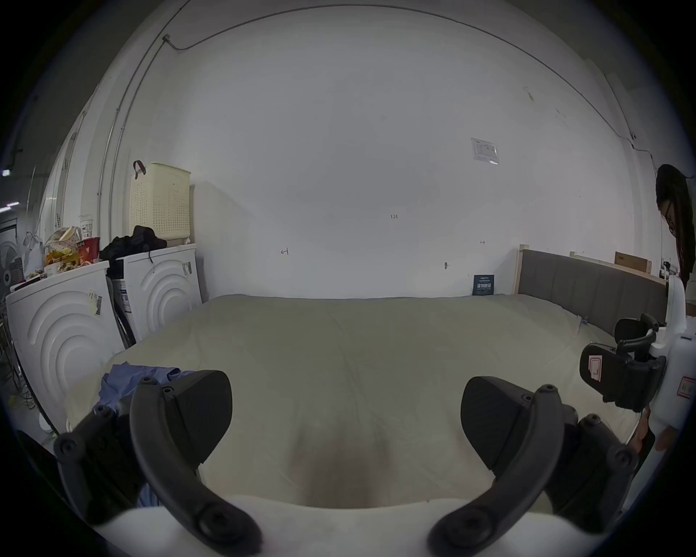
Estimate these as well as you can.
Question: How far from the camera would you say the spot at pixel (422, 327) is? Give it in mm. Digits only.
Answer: 756

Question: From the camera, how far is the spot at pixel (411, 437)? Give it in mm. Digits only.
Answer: 299

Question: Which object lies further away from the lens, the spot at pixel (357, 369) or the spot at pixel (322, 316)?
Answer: spot at pixel (322, 316)

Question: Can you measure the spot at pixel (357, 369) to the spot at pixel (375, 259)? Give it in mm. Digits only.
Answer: 762

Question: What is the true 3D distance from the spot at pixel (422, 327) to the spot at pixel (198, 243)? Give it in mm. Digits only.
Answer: 1460

